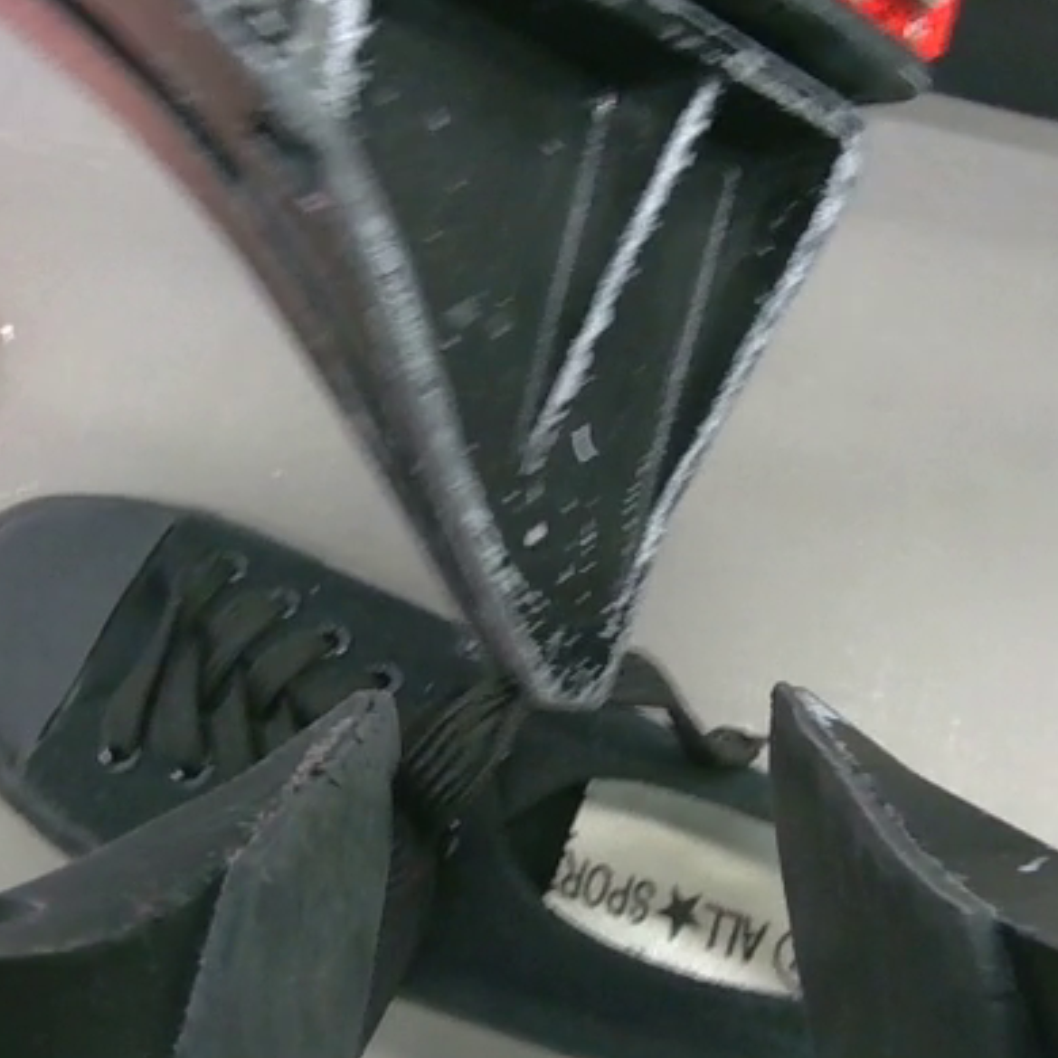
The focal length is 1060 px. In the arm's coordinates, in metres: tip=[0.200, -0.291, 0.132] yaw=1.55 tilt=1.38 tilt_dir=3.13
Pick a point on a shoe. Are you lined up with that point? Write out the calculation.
Shoe: at (587, 891)
Going straight down, the gripper lands at: (579, 715)
Error right in the picture ≈ -0.002 m
Error up in the picture ≈ -0.002 m
Picture right, in the arm's axes = (cos(yaw), sin(yaw)) = (cos(1.55), sin(1.55)) = (0.021, 1.000)
Picture up, in the arm's axes = (-sin(yaw), cos(yaw)) = (-1.000, 0.021)
Move = error right · picture right + error up · picture up = -0.002 · (0.021, 1.000) + (-0.002) · (-1.000, 0.021) = (0.002, -0.002) m
New position = tip + move = (0.200, -0.291) + (0.002, -0.002) = (0.202, -0.293) m
Distance to move = √(0.002² + (-0.002)²) = 0.003 m
Lined up (within 0.02 m)? 0.003 < 0.02, so yes
